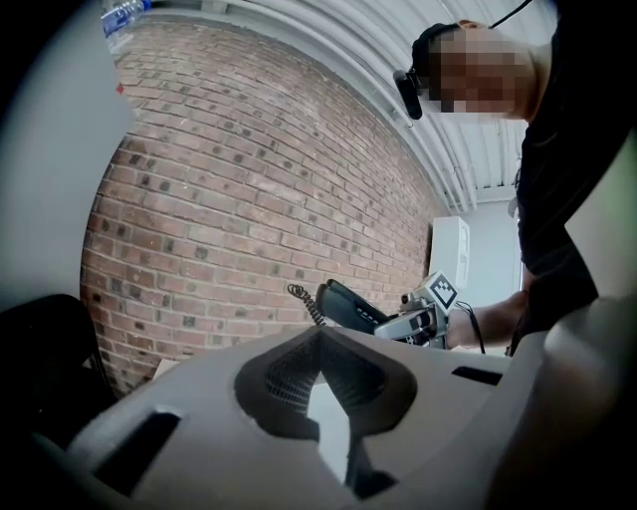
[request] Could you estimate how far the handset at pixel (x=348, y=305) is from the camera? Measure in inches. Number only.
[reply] 8.4
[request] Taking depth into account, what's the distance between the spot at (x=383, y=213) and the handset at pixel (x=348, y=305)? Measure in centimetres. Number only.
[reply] 87.4
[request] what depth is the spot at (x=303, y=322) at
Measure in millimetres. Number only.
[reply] 626
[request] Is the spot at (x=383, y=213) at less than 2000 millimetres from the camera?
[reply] Yes.
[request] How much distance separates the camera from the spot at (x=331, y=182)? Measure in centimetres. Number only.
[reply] 69.3
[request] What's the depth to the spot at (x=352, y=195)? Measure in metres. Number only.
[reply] 0.769
